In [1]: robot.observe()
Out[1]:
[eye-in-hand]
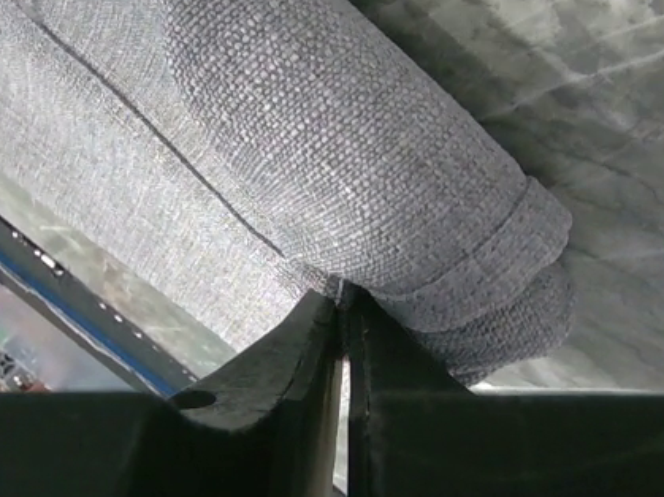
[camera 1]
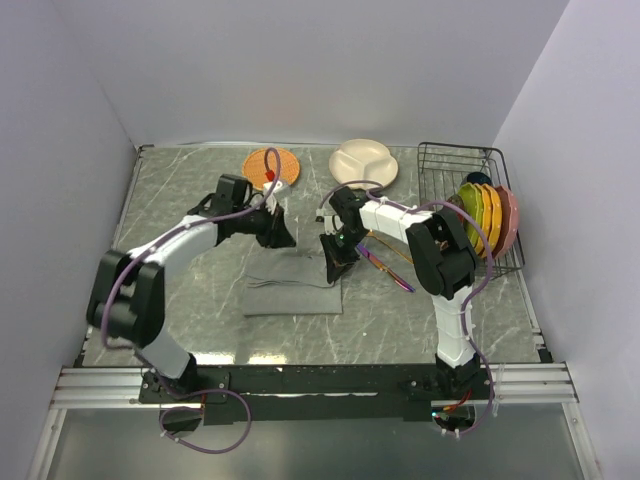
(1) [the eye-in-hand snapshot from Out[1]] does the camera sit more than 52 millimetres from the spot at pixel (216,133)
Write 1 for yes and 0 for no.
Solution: 1
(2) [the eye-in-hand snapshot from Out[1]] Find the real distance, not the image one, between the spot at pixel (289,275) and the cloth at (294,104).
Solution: 84 millimetres
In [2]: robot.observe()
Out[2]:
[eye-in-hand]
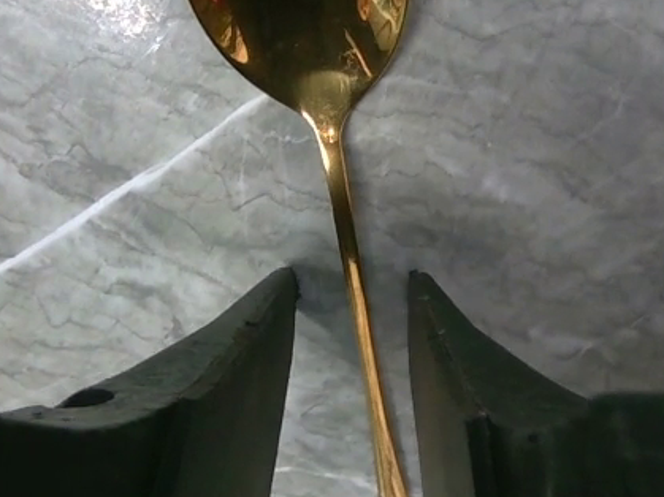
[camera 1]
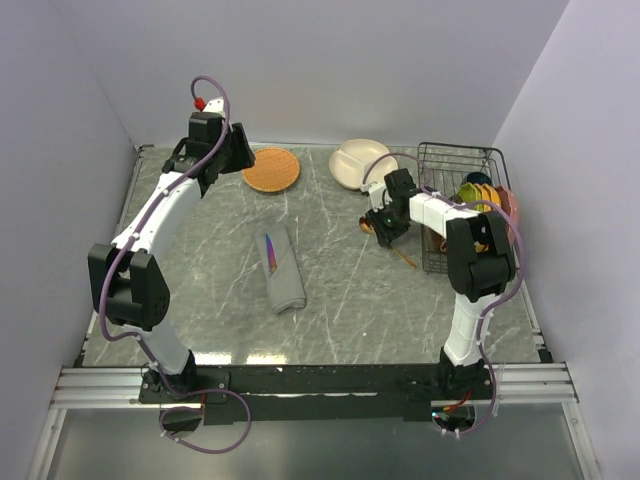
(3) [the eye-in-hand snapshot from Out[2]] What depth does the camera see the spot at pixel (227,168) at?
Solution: 139 millimetres
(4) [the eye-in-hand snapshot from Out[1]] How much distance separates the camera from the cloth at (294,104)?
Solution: 92 millimetres
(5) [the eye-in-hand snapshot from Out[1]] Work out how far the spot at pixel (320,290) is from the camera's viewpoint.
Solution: 137 millimetres
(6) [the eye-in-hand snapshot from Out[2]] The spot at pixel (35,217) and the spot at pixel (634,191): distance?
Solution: 137 millimetres
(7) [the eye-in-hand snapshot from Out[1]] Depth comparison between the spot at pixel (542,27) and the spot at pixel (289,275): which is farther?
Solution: The spot at pixel (289,275)
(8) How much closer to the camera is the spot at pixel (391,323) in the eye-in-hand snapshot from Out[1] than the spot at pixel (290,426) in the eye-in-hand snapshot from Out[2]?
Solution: 69 millimetres
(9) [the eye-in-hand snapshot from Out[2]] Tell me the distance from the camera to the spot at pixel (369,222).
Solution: 143 millimetres
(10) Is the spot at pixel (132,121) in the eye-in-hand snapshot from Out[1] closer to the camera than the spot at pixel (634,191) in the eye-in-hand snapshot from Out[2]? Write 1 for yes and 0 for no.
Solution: 0
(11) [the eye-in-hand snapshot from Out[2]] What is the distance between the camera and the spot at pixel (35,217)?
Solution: 150 millimetres
